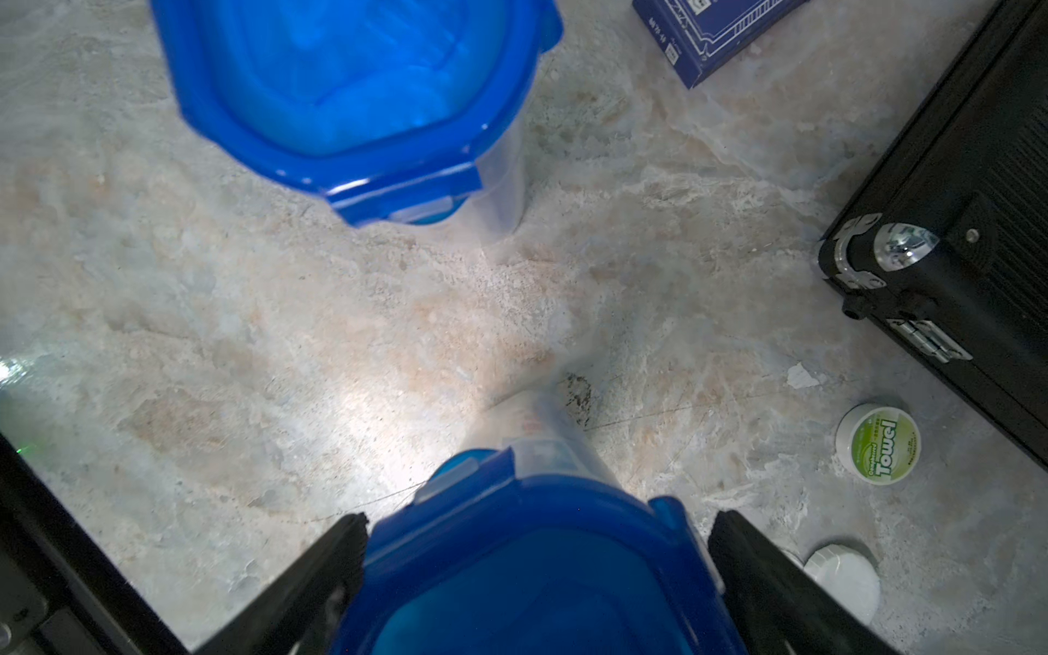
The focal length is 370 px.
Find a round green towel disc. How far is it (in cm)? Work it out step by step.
Location: (877, 443)
Endpoints: (834, 444), (921, 444)
Size in the image = 921 - 834 = 87 px
Real size ≈ 5.1 cm
Depth = focal length × real size / size in the image = 370 × 5.1 / 87 = 21.7 cm
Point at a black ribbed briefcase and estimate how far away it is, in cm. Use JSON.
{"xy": [964, 227], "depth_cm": 16.1}
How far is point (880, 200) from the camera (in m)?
0.19
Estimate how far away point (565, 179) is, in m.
0.22
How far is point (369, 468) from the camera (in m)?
0.23
